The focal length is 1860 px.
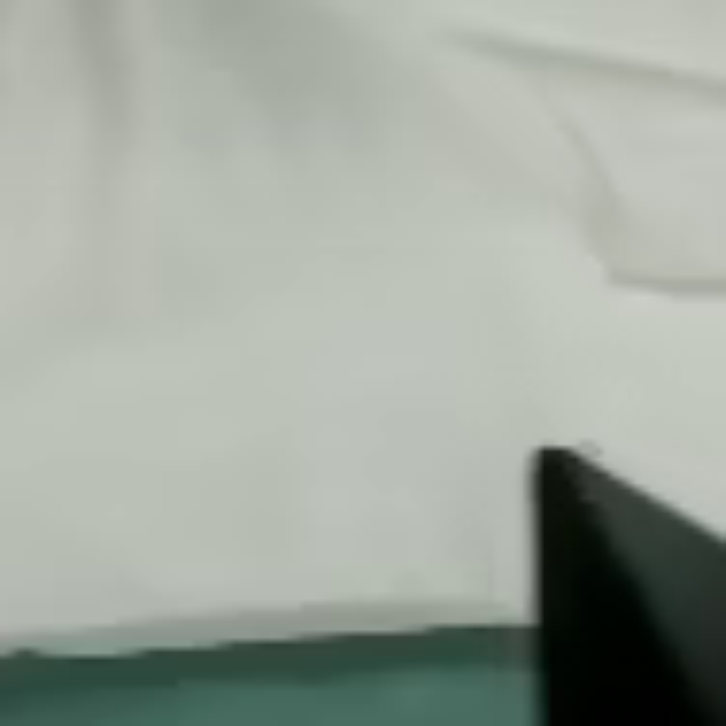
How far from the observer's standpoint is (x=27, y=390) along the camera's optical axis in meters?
0.33

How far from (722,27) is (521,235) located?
75 mm

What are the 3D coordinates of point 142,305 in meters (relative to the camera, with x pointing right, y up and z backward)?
(-0.040, 0.011, -0.339)

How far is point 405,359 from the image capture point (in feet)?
1.23

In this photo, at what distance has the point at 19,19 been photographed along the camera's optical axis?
12.67 inches

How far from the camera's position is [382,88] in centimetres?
36.7

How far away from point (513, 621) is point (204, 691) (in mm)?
74

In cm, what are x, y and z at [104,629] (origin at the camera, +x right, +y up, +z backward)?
(-4.7, -4.8, -33.8)

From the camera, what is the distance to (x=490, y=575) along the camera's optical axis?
38.8 cm

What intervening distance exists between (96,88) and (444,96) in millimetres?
79

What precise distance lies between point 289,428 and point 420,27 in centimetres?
8.5

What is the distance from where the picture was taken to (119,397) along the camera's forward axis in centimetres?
33.7

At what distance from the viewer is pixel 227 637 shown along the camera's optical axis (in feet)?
1.16

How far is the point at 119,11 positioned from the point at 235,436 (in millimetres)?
82

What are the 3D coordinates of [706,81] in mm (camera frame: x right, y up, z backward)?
(77, 63, -417)

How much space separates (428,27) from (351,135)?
29 mm

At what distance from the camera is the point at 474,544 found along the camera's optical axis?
386 millimetres

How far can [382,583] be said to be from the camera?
373 millimetres
